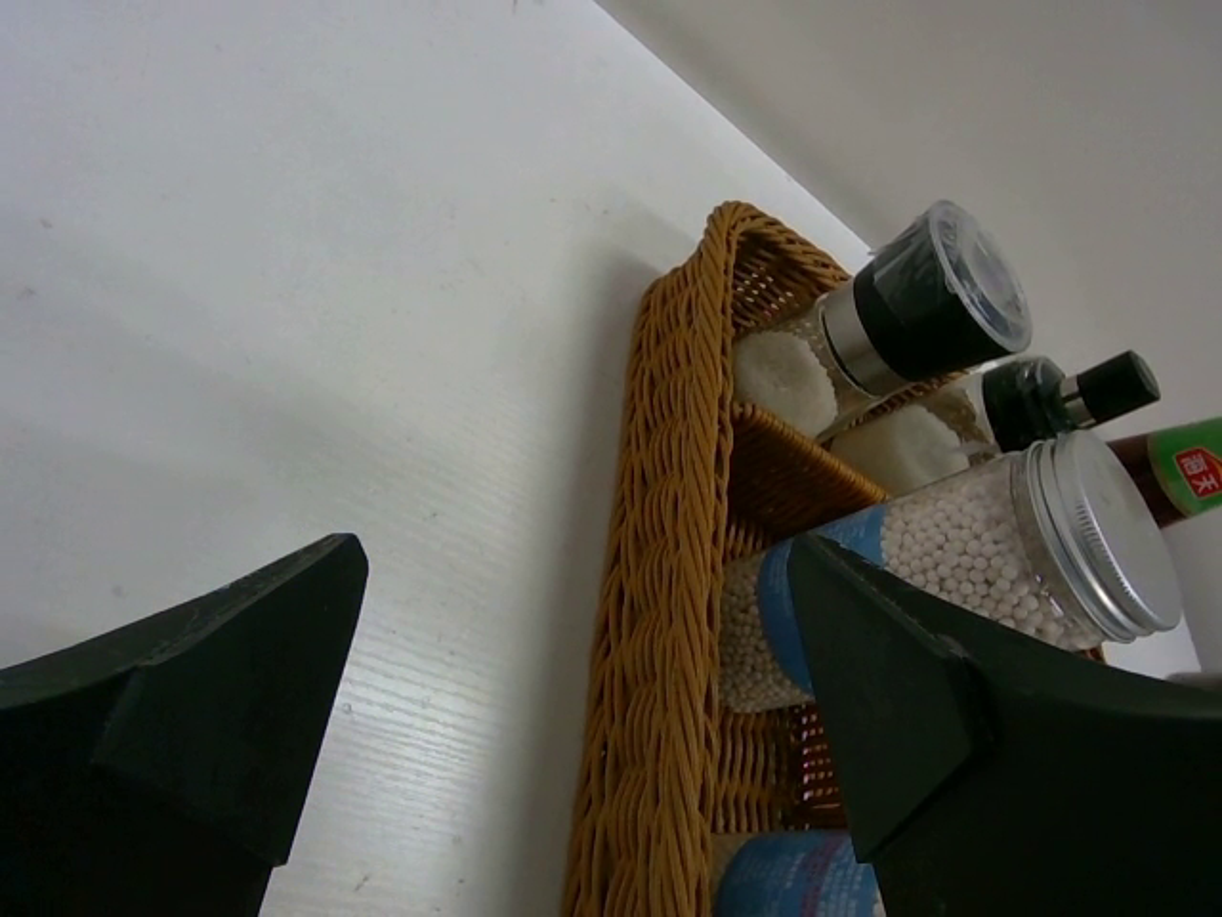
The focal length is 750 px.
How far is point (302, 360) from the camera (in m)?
0.244
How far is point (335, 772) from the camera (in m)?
0.203
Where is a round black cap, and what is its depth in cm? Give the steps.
Location: (1117, 386)
Opposite edges: (1107, 361), (1127, 411)
Size in the image = sqrt((1127 - 1107)^2 + (411 - 361)^2) = 54 px
Real size ≈ 2.2 cm
Depth = focal length * real size / size in the image = 750 * 2.2 / 54 = 30.6 cm
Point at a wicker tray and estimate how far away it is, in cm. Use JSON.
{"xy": [718, 478], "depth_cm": 25.5}
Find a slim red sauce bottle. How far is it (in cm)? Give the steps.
Location: (1173, 463)
Opposite edges: (1165, 428), (1186, 516)
Size in the image = sqrt((1186 - 1165)^2 + (516 - 428)^2) = 90 px
Real size ≈ 3.9 cm
Depth = focal length * real size / size in the image = 750 * 3.9 / 90 = 32.5 cm
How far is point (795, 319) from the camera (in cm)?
30.9
